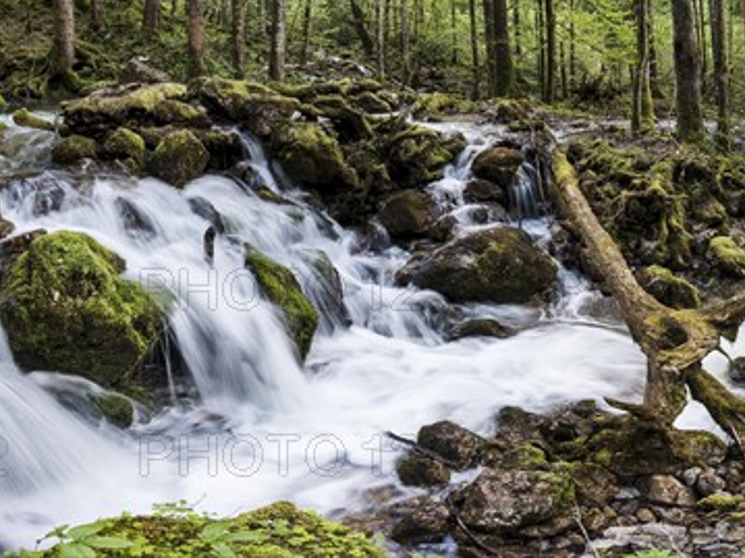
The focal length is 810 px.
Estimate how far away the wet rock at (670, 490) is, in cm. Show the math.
Opposite edges: (645, 493), (696, 500)
Physical size ~ 35.3 cm
Size in the image = sqrt((696 - 645)**2 + (500 - 493)**2) = 51 px
Distance from the camera = focal length * physical size / size in the image = 810 * 35.3 / 51 = 560.6 cm
